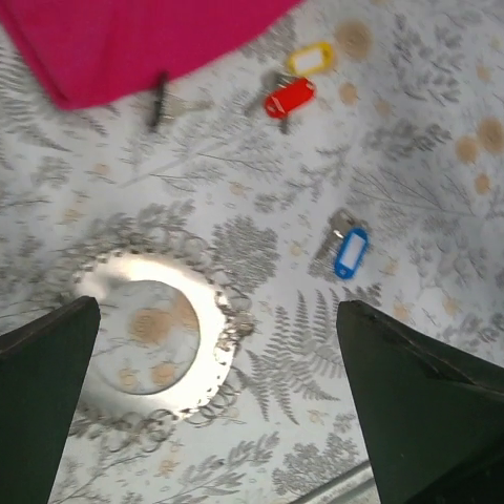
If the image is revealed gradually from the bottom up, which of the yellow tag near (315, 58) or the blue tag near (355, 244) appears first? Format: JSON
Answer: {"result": "the blue tag"}
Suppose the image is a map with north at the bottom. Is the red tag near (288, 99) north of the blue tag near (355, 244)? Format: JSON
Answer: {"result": "no"}
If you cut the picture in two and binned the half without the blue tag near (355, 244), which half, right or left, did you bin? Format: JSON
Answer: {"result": "left"}
